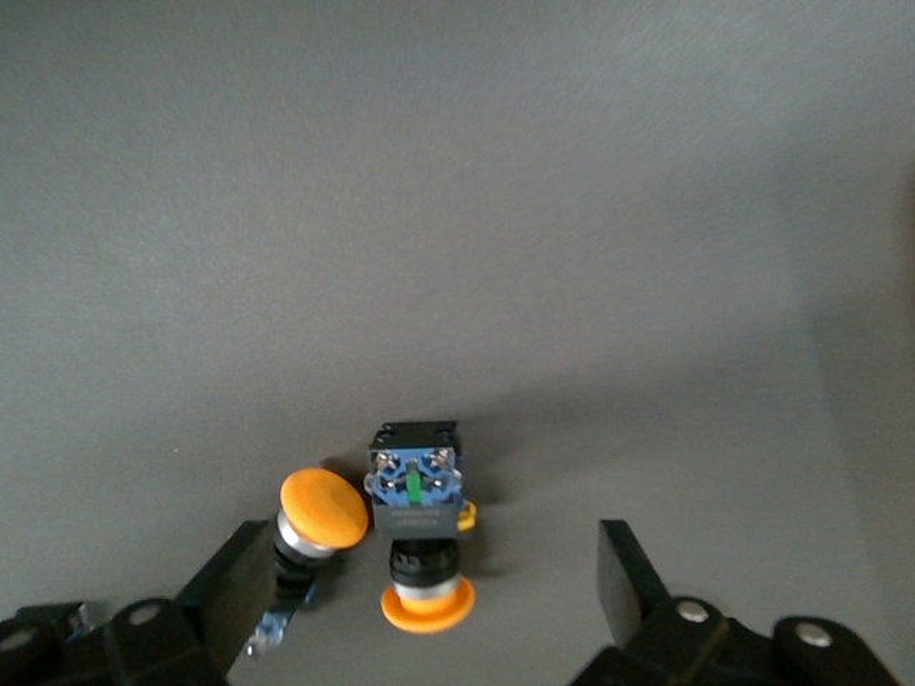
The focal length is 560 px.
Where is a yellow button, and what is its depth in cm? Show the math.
Pixel: (325, 510)
Endpoints: (283, 483), (363, 533)
Size in pixels = sqrt((363 - 283)^2 + (533 - 483)^2) = 94 px
Physical size: about 3.9 cm
Depth = focal length * physical size / size in pixels = 560 * 3.9 / 94 = 23.2 cm
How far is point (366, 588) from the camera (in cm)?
25.7
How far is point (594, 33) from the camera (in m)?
0.20
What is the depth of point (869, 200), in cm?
20.7
